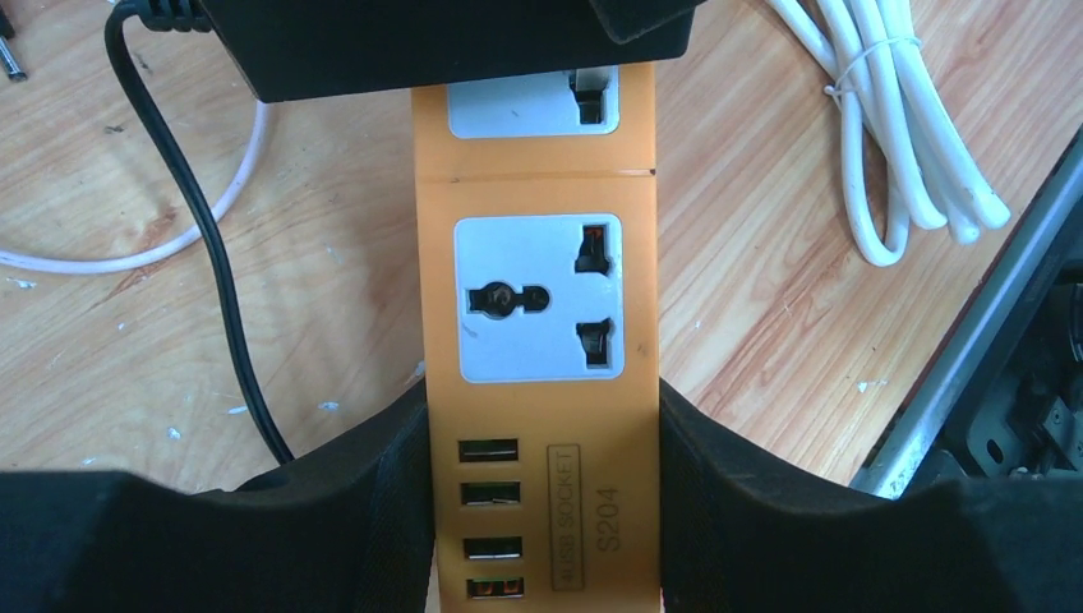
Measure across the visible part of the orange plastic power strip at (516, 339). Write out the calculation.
Actual span ≈ 4.8 cm
Edges: (423, 341), (658, 338)
Apparent span = √((658 - 423)² + (341 - 338)²) = 235 px
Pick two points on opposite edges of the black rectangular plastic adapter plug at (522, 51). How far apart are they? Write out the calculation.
Actual span ≈ 7.0 cm
Edges: (229, 51), (685, 51)
Apparent span = 685 - 229 = 456 px
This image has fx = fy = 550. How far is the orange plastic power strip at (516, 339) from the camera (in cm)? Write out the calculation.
Depth = focal length · actual span / apparent span = 550 · 4.8 / 235 = 11.2 cm
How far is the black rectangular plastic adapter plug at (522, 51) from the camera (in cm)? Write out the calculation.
Depth = focal length · actual span / apparent span = 550 · 7.0 / 456 = 8.4 cm
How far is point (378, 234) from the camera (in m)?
0.15
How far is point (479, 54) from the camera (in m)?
0.09
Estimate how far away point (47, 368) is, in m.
0.12
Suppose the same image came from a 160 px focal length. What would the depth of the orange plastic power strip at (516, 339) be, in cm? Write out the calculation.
Depth = focal length · actual span / apparent span = 160 · 4.8 / 235 = 3.3 cm
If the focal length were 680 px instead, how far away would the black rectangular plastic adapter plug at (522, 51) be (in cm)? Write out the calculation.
Depth = focal length · actual span / apparent span = 680 · 7.0 / 456 = 10.4 cm
